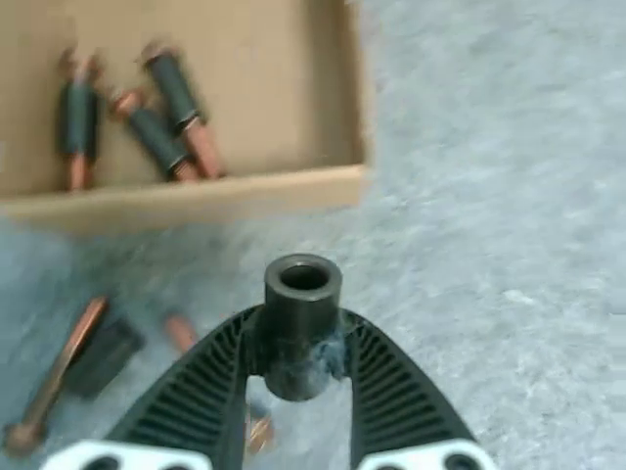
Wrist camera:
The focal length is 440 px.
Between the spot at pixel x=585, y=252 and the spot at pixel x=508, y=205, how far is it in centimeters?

Looks like 4.2 cm.

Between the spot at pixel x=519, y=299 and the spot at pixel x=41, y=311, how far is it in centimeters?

Looks like 23.4 cm.

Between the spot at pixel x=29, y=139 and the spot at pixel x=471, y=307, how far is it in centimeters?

Looks like 22.1 cm.

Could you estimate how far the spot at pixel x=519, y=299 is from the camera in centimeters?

I'd say 20.9 cm.

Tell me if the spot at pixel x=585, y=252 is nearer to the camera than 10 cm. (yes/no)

No

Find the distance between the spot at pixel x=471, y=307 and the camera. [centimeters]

Maybe 21.0 cm.

